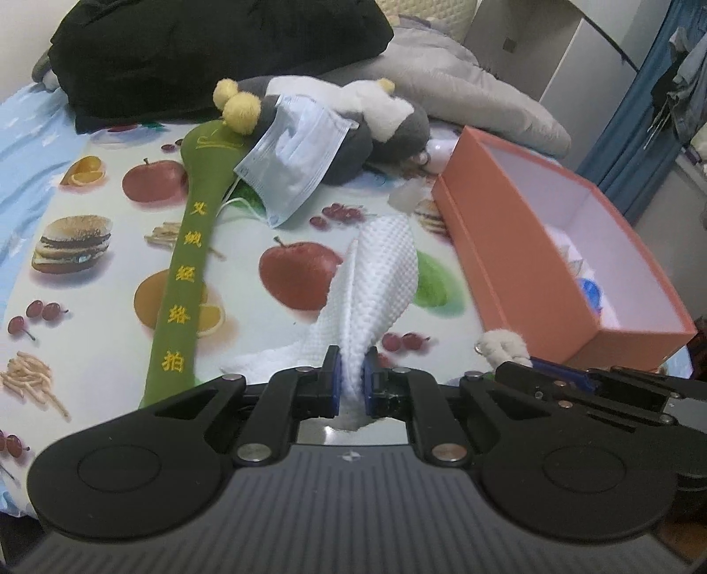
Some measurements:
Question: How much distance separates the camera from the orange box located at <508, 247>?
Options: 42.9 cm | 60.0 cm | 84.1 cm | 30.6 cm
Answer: 30.6 cm

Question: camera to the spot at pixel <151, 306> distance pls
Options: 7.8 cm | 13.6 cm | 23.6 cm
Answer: 23.6 cm

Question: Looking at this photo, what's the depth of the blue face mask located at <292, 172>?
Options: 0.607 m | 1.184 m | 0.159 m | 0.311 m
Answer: 0.311 m

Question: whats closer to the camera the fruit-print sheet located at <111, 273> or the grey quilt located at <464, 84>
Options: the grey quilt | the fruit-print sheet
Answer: the fruit-print sheet

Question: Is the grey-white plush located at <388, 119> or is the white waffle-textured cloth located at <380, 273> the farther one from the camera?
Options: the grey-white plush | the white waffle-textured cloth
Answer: the grey-white plush

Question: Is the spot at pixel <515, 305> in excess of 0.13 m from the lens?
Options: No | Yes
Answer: Yes

